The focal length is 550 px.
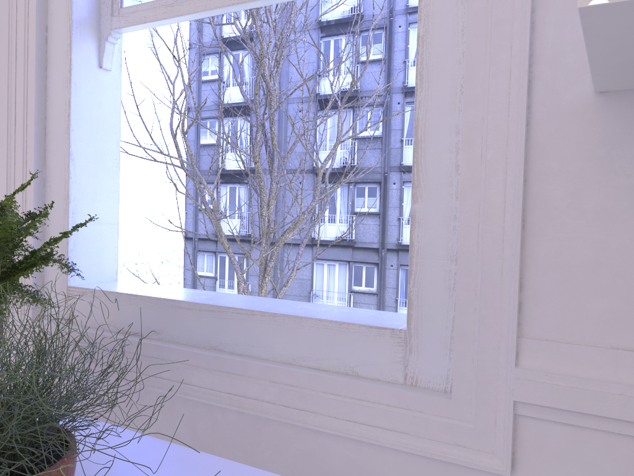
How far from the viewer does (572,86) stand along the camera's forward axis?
899mm

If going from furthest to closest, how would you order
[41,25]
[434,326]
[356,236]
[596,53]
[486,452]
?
[356,236]
[41,25]
[434,326]
[486,452]
[596,53]

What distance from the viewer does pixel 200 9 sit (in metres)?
1.45

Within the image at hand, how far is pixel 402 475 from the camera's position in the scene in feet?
3.45

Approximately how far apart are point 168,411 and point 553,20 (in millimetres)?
1172

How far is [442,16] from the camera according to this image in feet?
3.41

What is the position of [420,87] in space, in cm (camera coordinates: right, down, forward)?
(20, -29, 106)

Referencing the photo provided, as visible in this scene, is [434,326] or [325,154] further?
[325,154]

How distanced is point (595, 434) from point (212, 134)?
199 inches

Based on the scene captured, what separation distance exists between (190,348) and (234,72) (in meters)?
2.48

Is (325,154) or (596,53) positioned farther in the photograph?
(325,154)

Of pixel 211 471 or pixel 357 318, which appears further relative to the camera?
pixel 357 318

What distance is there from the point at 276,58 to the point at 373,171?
6.11ft

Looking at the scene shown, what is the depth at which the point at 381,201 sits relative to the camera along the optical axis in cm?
465

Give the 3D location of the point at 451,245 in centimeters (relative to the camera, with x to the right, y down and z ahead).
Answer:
(25, 1, 104)

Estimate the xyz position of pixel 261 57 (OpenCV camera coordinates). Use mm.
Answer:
(-280, -914, 2779)

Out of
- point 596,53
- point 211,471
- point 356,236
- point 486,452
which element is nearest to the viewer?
point 596,53

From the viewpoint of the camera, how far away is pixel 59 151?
1584mm

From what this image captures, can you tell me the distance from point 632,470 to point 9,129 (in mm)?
1731

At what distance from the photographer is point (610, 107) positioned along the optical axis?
0.87 m

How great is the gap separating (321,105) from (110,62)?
340 centimetres

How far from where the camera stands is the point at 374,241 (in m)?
4.69

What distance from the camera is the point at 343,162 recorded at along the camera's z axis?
482 centimetres
